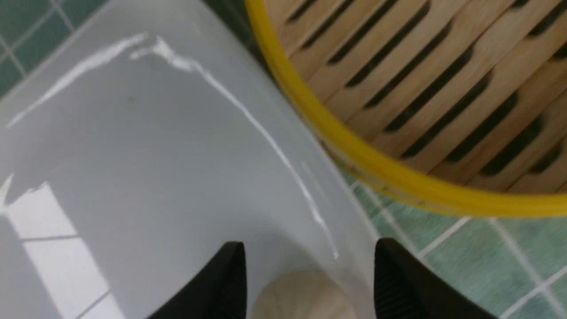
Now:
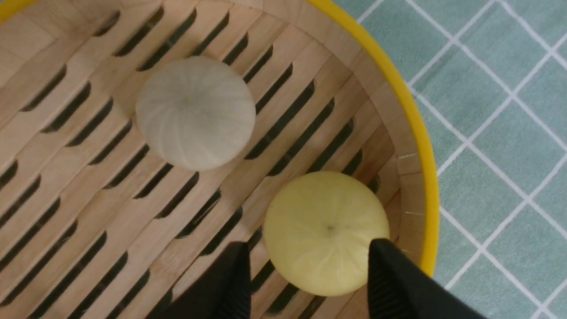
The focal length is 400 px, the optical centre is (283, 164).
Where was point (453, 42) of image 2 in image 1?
out of view
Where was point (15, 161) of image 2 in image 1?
out of view
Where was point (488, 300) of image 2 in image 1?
out of view
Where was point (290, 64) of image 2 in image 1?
out of view
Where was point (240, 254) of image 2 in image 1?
on the gripper
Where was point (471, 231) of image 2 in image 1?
out of view
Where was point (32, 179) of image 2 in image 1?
out of view
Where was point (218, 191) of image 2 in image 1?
out of view
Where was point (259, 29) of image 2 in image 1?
out of view
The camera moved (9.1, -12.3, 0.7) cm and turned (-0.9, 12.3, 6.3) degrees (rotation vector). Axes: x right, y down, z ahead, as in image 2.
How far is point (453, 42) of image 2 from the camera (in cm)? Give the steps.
In image 1: out of view, so can't triangulate
Depth ~ 24.0 cm
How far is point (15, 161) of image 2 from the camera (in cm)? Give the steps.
In image 1: out of view, so can't triangulate
Depth ~ 19.4 cm
